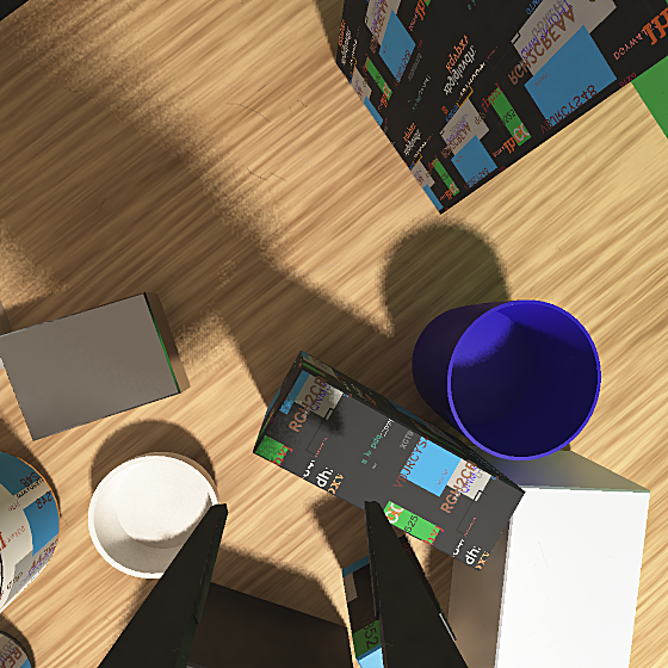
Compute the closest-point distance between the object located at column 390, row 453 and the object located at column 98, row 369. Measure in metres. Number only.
0.039
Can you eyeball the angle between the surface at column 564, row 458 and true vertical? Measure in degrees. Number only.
0
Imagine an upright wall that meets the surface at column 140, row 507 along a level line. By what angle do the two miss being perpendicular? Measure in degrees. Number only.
0
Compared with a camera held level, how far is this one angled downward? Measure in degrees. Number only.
84
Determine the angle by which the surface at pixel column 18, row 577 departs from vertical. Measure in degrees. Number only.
1
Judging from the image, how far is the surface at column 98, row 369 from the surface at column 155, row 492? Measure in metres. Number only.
0.066
